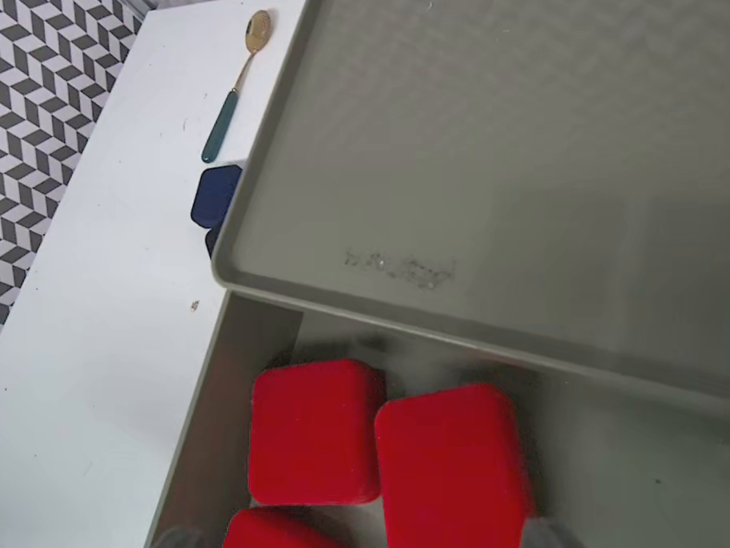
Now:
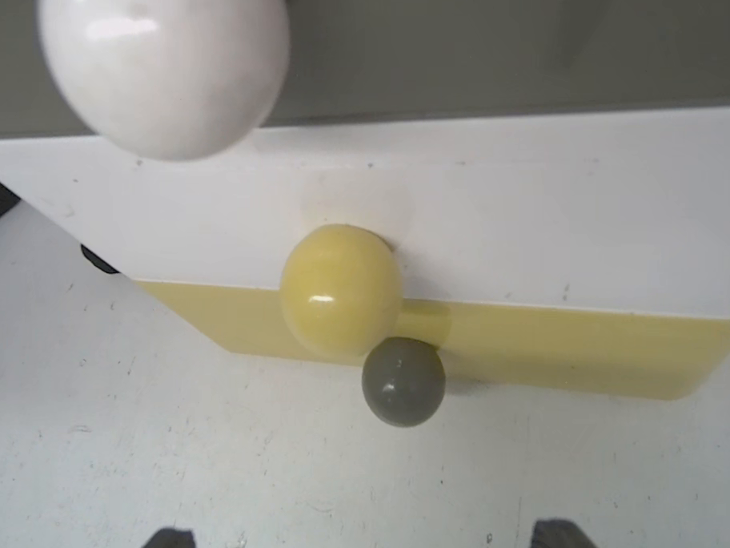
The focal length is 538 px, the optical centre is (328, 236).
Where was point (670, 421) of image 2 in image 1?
hidden
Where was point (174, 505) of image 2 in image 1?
hidden
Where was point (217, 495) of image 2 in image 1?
hidden
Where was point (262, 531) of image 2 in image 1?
hidden
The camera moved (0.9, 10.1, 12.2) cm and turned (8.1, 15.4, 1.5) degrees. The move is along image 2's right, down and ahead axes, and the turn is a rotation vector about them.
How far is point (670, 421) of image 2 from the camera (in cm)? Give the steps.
Match in image 1: hidden, so can't triangulate
Estimated depth ≈ 18.6 cm
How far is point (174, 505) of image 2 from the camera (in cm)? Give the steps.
Match in image 1: hidden, so can't triangulate
Estimated depth ≈ 22.1 cm
